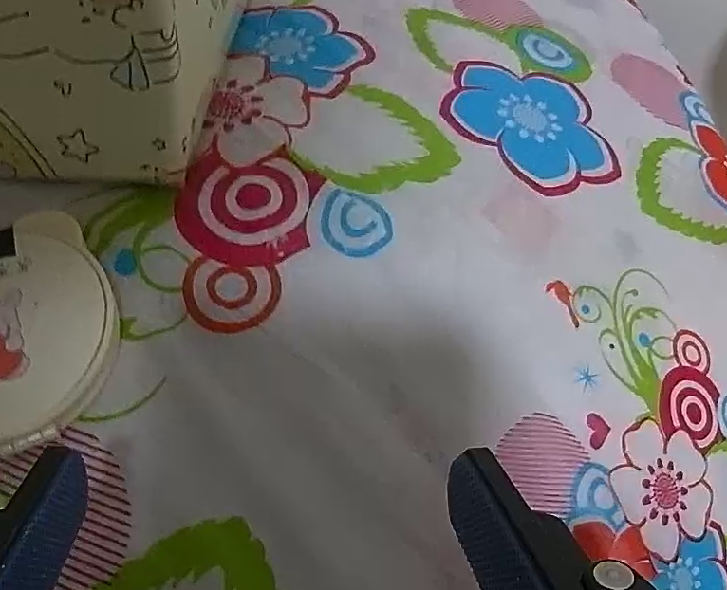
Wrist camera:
<question>From where this photo was taken, how far away is pixel (421, 542)?</question>
<answer>14.0 cm</answer>
<question>Does pixel (93, 289) or pixel (417, 50) sit farther from the camera?</question>
<answer>pixel (417, 50)</answer>
<question>What's the spatial distance between pixel (637, 508) and pixel (93, 289)?</question>
<answer>17.3 cm</answer>
<question>From the camera's point of view, is pixel (466, 499) or pixel (425, 491) farther away?</question>
<answer>pixel (425, 491)</answer>
<question>please estimate depth for pixel (637, 508)</question>
<answer>15.1 cm</answer>
<question>i need the depth for pixel (247, 560)</question>
<answer>13.1 cm</answer>
